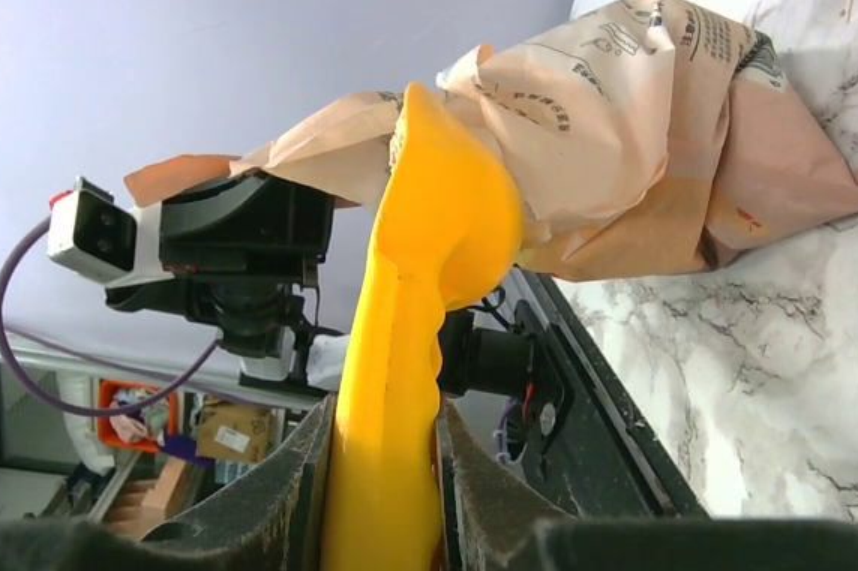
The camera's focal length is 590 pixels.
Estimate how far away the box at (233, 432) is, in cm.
247.0
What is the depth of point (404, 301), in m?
0.150
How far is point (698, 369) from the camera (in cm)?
32.5
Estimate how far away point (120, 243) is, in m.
0.349
